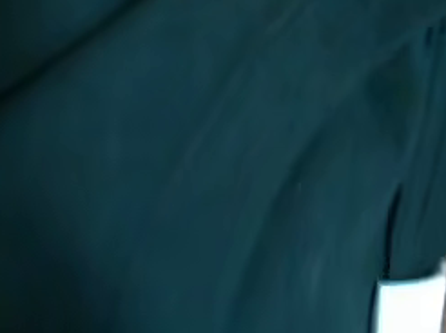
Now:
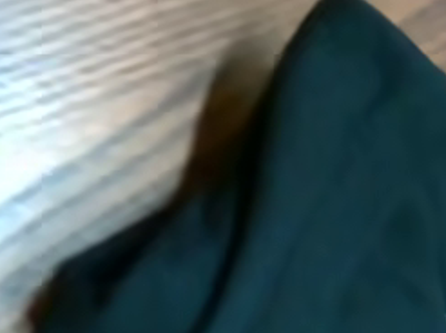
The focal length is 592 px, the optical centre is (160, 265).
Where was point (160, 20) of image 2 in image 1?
out of view
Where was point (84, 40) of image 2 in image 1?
out of view
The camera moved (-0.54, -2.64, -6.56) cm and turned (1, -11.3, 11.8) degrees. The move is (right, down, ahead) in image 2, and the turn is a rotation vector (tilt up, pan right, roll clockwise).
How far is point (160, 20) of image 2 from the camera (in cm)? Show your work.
Match in image 1: out of view, so can't triangulate
Depth ≈ 20.3 cm
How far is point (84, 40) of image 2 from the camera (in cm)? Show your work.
Match in image 1: out of view, so can't triangulate
Depth ≈ 19.4 cm
